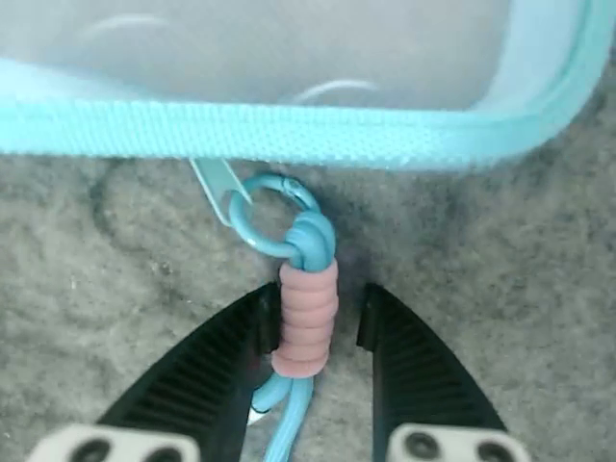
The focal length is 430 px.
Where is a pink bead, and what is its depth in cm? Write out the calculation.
Pixel: (306, 322)
Endpoints: (281, 316), (334, 320)
Apparent size = √((334 - 281)² + (320 - 316)²) = 53 px
Physical size ≈ 1.4 cm
Distance = focal length × physical size / apparent size = 430 × 1.4 / 53 = 11.4 cm
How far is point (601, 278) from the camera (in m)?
0.12
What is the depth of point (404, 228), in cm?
11.7
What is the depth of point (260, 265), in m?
0.12
